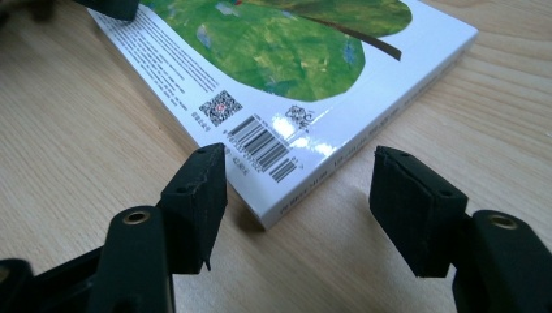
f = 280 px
- How far away does the book seen at <287, 59> sit from the point where this was shot? Report lengths in cm.
- Seen from the camera, the book seen at <287, 59> lies at a depth of 13.3 centimetres.
- What is the true 3D distance from the spot at pixel <409, 123> to the book seen at <287, 59>? Report lengths in cm.
- The book seen at <287, 59> lies at a distance from the spot at pixel <409, 123> of about 6.3 centimetres.
- Could you tell me how far apart the spot at pixel <124, 131> and the spot at pixel <223, 266> really are? Report lengths in cm.
- The actual distance between the spot at pixel <124, 131> and the spot at pixel <223, 266> is close to 8.4 centimetres.
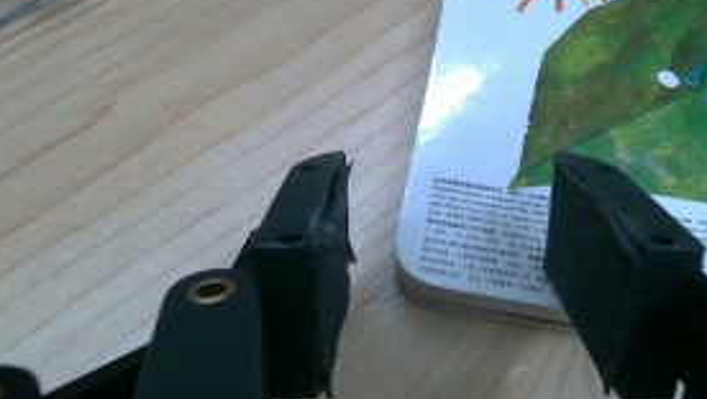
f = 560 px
- How far away does the spot at pixel <698, 42> sit from the point where this was shot? Report lengths in cm.
- Seen from the camera, the spot at pixel <698, 42> lies at a depth of 13.6 centimetres.
- What is the true 3D distance from the spot at pixel <698, 42> to the spot at pixel <344, 39>? Report lengths in cm.
- The spot at pixel <344, 39> lies at a distance from the spot at pixel <698, 42> of about 9.4 centimetres.
- Could you tell me how far apart the spot at pixel <559, 39> and the spot at pixel <493, 34> really are? Report lengths in cm.
- The actual distance between the spot at pixel <559, 39> and the spot at pixel <493, 34> is close to 1.8 centimetres.
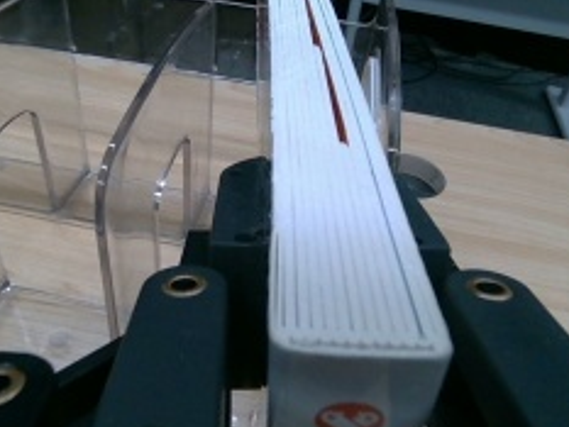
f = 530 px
- How far away does the slim white ribbed-edged book seen at <333, 198> sit from the point where this was shot? Report lengths in cm.
- Seen from the camera, the slim white ribbed-edged book seen at <333, 198> lies at a depth of 7.9 centimetres.
- What is the true 3D distance from the slim white ribbed-edged book seen at <333, 198> to the spot at pixel <86, 228>? Report lengths in cm.
- The spot at pixel <86, 228> lies at a distance from the slim white ribbed-edged book seen at <333, 198> of about 25.3 centimetres.
- Could you tell me how far apart the spot at pixel <191, 32> and the spot at pixel <372, 259> really are? Report lengths in cm.
- The actual distance between the spot at pixel <191, 32> and the spot at pixel <372, 259> is close to 17.3 centimetres.
